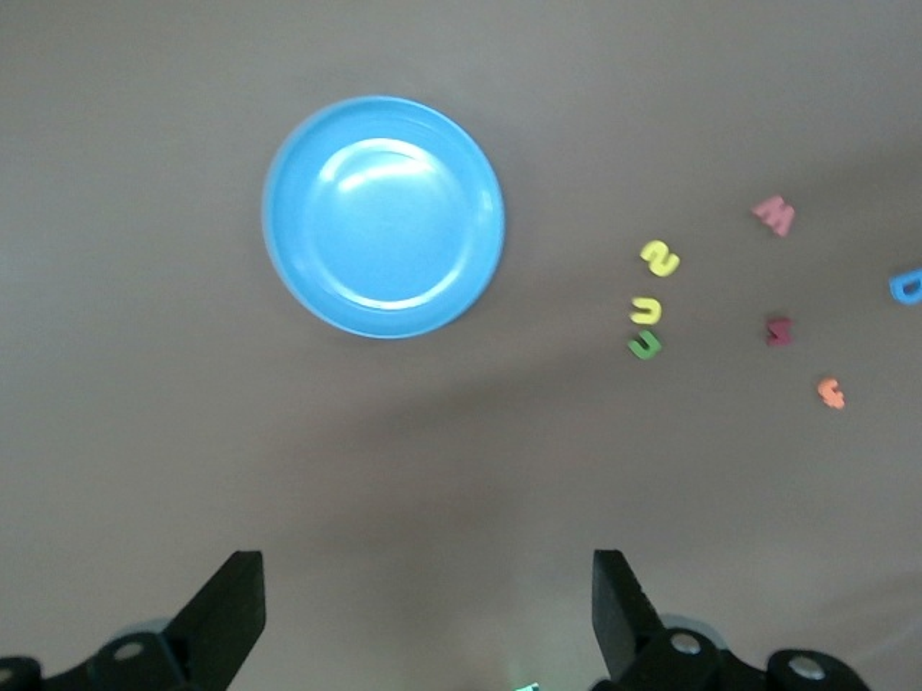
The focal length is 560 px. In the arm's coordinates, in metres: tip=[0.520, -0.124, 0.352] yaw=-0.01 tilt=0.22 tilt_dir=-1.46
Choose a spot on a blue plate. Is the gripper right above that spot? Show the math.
Blue plate: at (382, 200)
Spot straight below the gripper: (442, 304)
Error right in the image ≈ -0.048 m
Error up in the image ≈ 0.090 m
Image right, in the arm's axes = (cos(yaw), sin(yaw)) = (cos(-0.01), sin(-0.01)) = (1.000, -0.010)
Image up, in the arm's axes = (-sin(yaw), cos(yaw)) = (0.010, 1.000)
Move = error right * image right + error up * image up = -0.048 * (1.000, -0.010) + 0.090 * (0.010, 1.000) = (-0.047, 0.090) m
New position = tip + move = (0.520, -0.124) + (-0.047, 0.090) = (0.473, -0.034) m
Distance to move = sqrt((-0.047)^2 + 0.090^2) = 0.102 m
Lined up (within 0.02 m)? 0.102 >= 0.02, so no
